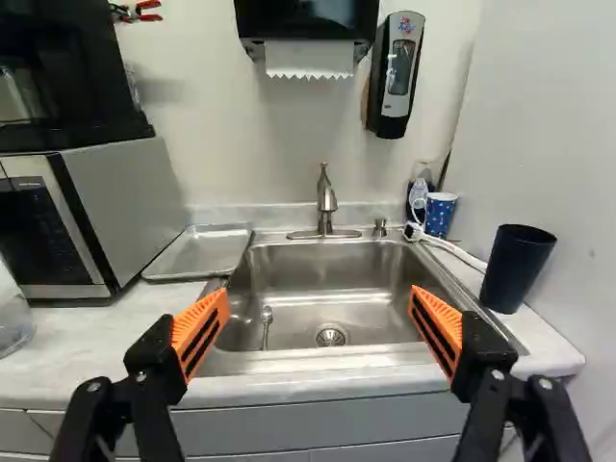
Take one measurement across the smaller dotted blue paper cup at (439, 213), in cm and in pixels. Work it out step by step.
Real span ≈ 7.8 cm
Edge pixels: (426, 210), (451, 217)
Span in pixels = sqrt((451 - 426)^2 + (217 - 210)^2) = 26 px
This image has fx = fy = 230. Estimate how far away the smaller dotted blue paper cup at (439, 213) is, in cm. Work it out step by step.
Depth = focal length * real span / span in pixels = 230 * 7.8 / 26 = 69.0 cm
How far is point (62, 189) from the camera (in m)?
0.391
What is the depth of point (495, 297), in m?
0.469
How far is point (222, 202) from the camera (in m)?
0.841
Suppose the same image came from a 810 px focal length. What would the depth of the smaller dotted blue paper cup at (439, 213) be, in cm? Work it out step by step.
Depth = focal length * real span / span in pixels = 810 * 7.8 / 26 = 243.0 cm
